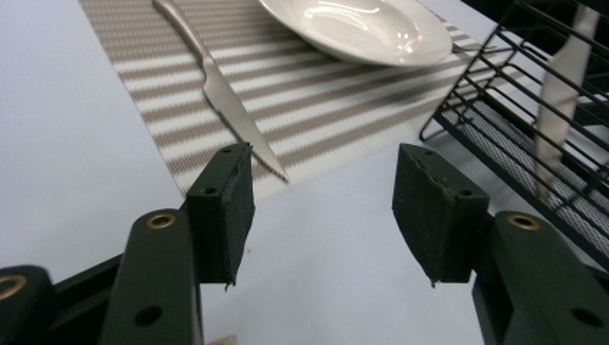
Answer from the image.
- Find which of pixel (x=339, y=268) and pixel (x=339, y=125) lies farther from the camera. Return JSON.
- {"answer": "pixel (x=339, y=125)"}
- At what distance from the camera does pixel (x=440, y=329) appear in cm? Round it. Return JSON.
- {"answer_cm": 16}
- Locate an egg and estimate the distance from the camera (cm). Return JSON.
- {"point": null, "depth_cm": null}
